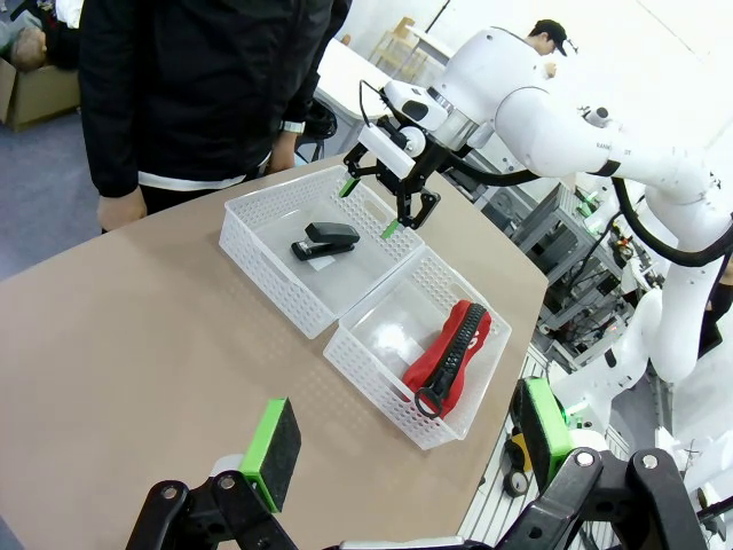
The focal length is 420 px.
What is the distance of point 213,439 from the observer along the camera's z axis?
39.8 cm

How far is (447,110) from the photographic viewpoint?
0.491 meters

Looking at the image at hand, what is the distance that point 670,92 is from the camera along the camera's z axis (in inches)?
99.81

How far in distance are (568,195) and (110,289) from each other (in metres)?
2.536

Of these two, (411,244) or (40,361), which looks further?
(411,244)

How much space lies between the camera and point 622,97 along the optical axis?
2.786m

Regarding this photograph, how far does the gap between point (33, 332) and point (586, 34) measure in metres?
3.830

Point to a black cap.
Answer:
(550, 28)

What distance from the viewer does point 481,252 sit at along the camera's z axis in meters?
0.973

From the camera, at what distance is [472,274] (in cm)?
88.5

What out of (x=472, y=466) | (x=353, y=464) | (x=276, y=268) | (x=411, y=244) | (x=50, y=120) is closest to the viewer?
(x=353, y=464)

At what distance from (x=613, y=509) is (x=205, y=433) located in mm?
405

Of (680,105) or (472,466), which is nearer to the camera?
(472,466)

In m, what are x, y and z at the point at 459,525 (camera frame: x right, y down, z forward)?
(0.123, 0.322, 0.475)

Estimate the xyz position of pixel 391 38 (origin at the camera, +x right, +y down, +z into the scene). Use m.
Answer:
(0.222, -2.228, 3.365)

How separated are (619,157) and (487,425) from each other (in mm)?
441

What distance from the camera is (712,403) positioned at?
2.299m

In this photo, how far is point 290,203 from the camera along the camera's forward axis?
0.659m
